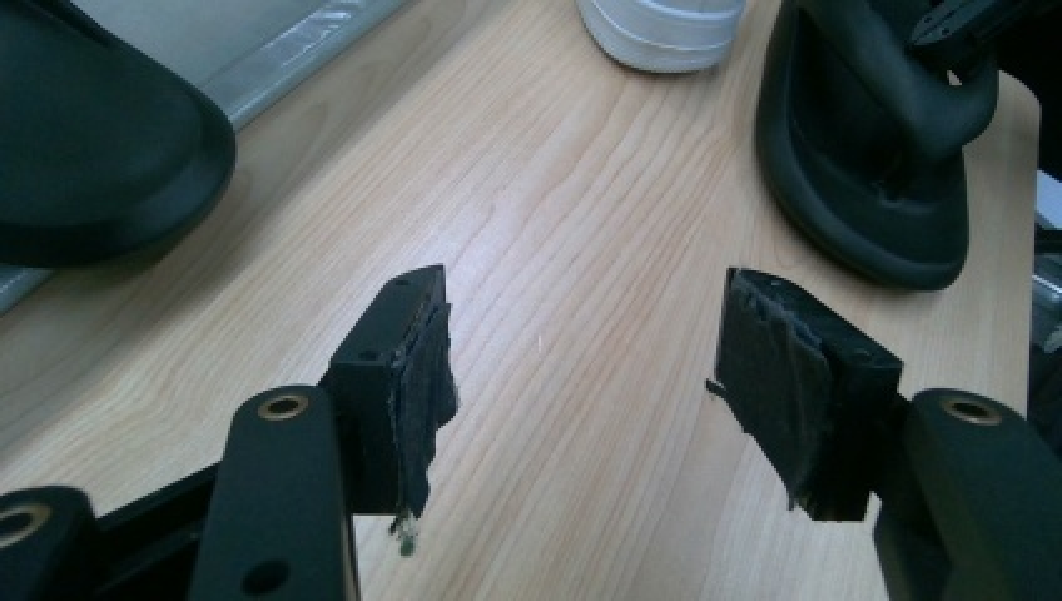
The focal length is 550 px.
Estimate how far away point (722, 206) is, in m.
0.271
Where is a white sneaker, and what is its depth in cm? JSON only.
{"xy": [665, 36], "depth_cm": 28.0}
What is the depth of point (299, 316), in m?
0.202
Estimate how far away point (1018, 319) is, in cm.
27.7
